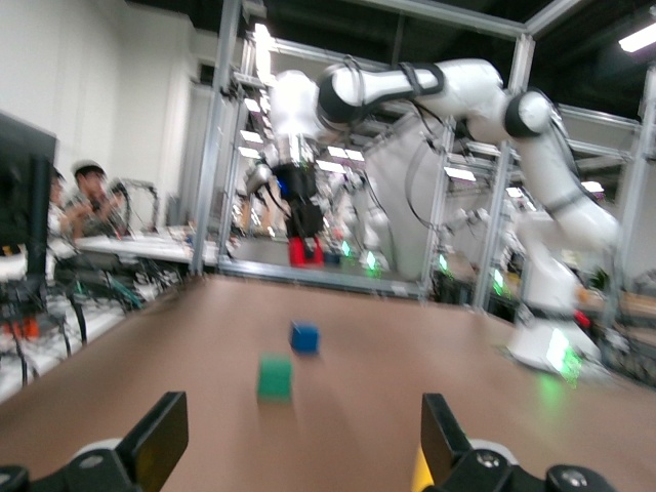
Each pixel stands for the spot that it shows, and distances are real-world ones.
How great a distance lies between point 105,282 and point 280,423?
28.44 inches

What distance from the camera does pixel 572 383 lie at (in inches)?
35.31

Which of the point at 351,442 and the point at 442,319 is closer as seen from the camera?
the point at 351,442

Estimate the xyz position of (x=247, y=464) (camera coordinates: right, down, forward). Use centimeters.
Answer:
(-9.3, 24.0, 44.1)

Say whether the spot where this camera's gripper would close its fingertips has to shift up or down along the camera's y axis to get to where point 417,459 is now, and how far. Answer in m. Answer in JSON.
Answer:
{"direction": "down", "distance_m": 0.205}

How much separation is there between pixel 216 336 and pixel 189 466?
0.45 metres

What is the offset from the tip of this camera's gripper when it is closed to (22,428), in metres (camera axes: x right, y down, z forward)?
(-0.336, 0.138, 0.278)

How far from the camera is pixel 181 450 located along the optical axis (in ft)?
0.48

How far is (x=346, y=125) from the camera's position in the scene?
0.79 m

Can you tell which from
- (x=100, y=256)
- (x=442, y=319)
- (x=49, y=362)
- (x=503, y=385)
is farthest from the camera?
(x=442, y=319)

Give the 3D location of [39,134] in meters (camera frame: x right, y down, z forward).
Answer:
(-0.792, -0.314, 1.069)

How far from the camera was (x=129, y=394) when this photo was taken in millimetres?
555

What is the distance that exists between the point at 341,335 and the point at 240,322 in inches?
10.15

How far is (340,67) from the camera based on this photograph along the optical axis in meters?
0.77

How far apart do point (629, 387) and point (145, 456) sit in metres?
1.15

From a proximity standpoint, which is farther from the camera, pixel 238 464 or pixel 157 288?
pixel 157 288

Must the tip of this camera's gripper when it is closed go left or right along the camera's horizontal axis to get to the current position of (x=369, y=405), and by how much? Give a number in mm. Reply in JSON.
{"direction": "right", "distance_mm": 72}

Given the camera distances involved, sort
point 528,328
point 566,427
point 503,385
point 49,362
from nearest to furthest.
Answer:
point 49,362, point 566,427, point 503,385, point 528,328

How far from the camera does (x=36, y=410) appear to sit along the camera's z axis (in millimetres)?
481

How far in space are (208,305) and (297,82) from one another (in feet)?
2.10

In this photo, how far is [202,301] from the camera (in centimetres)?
114.0

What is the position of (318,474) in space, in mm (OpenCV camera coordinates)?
(-15, 252, 445)

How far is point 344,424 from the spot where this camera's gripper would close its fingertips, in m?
0.45

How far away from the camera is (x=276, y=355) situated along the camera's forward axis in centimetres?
80.4

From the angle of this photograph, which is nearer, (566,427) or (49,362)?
(49,362)

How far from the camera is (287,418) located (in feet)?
1.83

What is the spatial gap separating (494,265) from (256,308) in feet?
3.65
